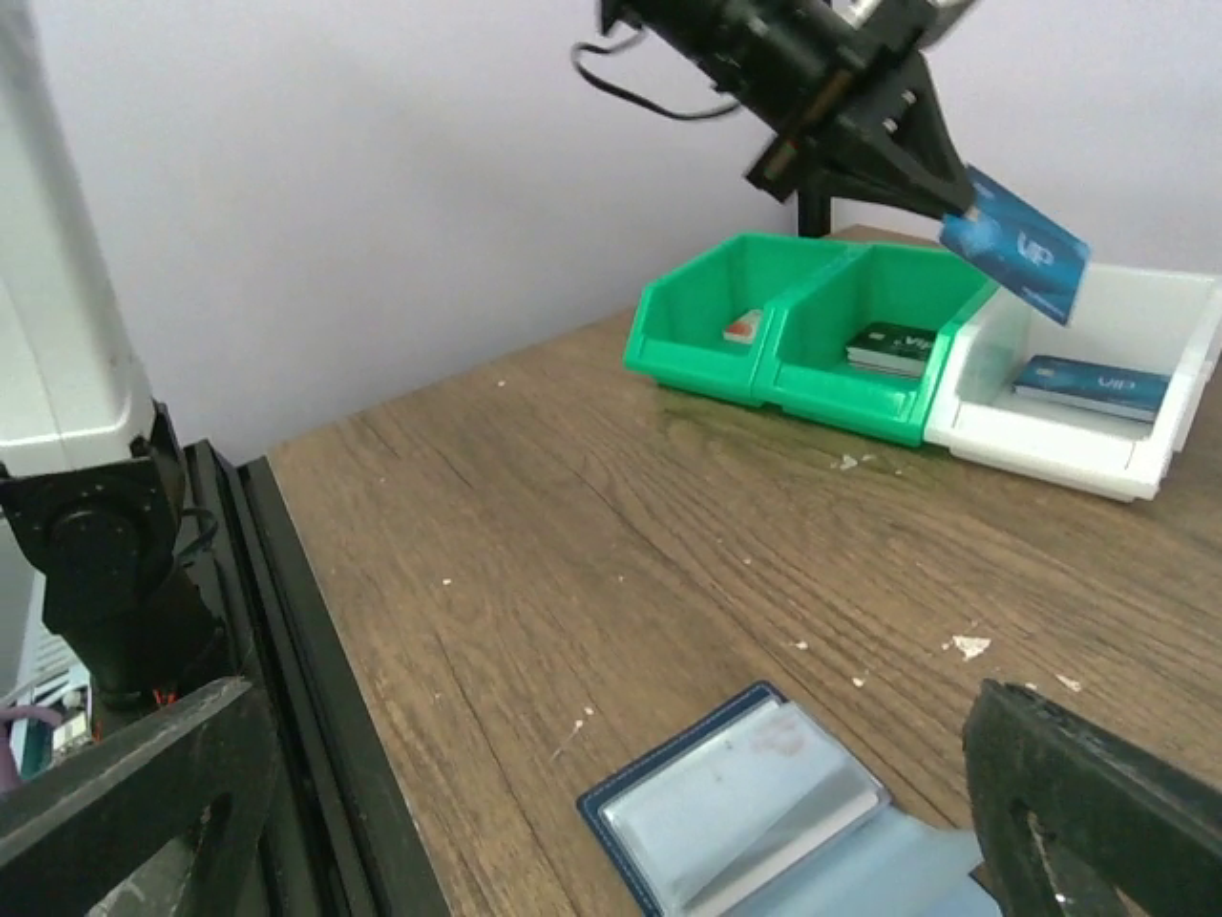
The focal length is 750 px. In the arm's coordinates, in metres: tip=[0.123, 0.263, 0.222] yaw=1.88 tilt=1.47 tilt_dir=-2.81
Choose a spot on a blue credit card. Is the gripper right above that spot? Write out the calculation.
Blue credit card: at (1016, 245)
Going straight down, the gripper lands: below the image
Error right in the image ≈ 0.192 m
Error up in the image ≈ 0.313 m
Image right, in the arm's axes = (cos(yaw), sin(yaw)) = (cos(1.88), sin(1.88)) = (-0.304, 0.953)
Image up, in the arm's axes = (-sin(yaw), cos(yaw)) = (-0.953, -0.304)
Move = error right × image right + error up × image up = 0.192 × (-0.304, 0.953) + 0.313 × (-0.953, -0.304) = (-0.357, 0.088) m
New position = tip + move = (0.123, 0.263) + (-0.357, 0.088) = (-0.234, 0.351) m
Length of the move = √((-0.357)² + 0.088²) = 0.368 m
Lined up (within 0.02 m)? 0.368 ≥ 0.02, so no
